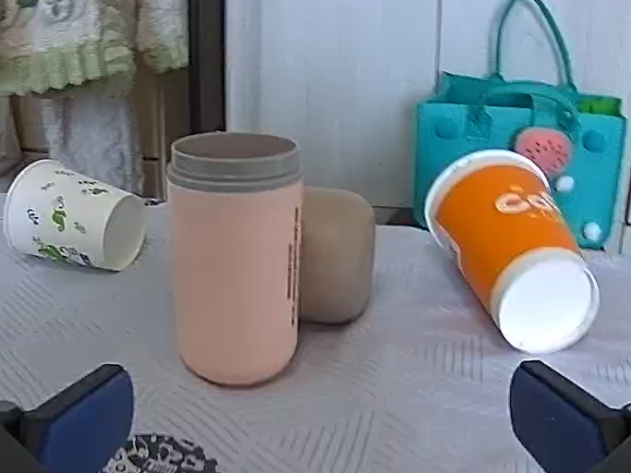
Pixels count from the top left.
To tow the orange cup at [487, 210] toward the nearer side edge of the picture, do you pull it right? Yes.
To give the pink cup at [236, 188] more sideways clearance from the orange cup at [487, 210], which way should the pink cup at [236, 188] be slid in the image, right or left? Left.
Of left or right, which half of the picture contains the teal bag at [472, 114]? Right.
